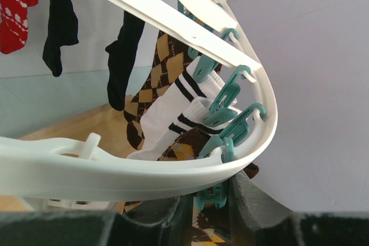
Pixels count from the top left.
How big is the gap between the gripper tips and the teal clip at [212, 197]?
about 2.0cm
